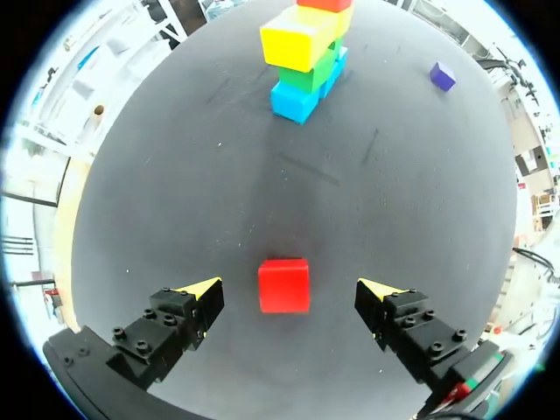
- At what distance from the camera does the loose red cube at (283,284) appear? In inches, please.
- 4.1 inches
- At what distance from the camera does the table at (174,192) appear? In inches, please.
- 5.7 inches
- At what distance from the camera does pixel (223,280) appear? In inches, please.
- 5.3 inches
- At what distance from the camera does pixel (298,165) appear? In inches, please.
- 5.6 inches
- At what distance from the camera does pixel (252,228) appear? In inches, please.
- 5.5 inches
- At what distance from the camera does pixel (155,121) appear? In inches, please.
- 6.1 inches
